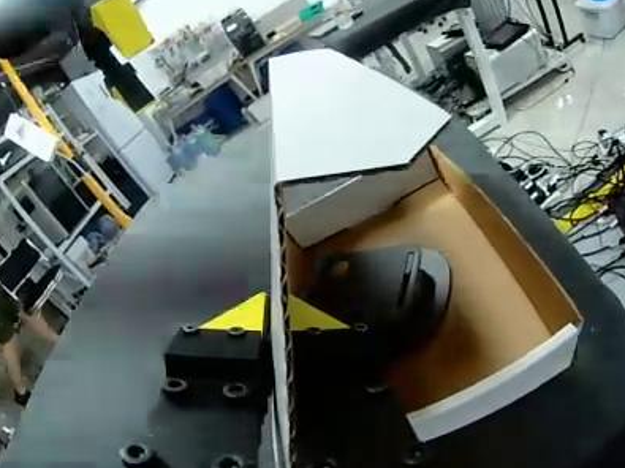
### How far does the point at [133, 138] lie from the point of view of this shot?
A. 376 cm B. 639 cm
A

### farther from camera: the point at [125, 337] or the point at [203, 195]?
A. the point at [125, 337] B. the point at [203, 195]
B

### depth of the point at [92, 113]
A. 212 cm B. 319 cm
B

### closest to cam between the point at [165, 3] and the point at [181, 274]?
A. the point at [181, 274] B. the point at [165, 3]
A

### Between the point at [165, 3] and the point at [133, 138], what's the distance?
A. 96 cm B. 143 cm C. 212 cm
C

